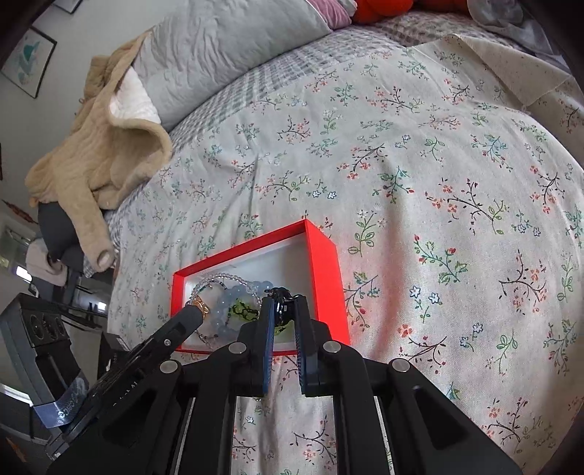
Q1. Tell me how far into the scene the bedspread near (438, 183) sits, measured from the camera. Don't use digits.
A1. seventeen centimetres

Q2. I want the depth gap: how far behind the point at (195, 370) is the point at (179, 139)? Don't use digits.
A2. forty-two centimetres

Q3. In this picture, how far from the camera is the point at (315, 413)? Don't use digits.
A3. fifteen centimetres

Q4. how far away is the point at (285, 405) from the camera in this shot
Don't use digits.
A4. seventeen centimetres

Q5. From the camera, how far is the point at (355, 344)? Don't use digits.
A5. sixteen centimetres

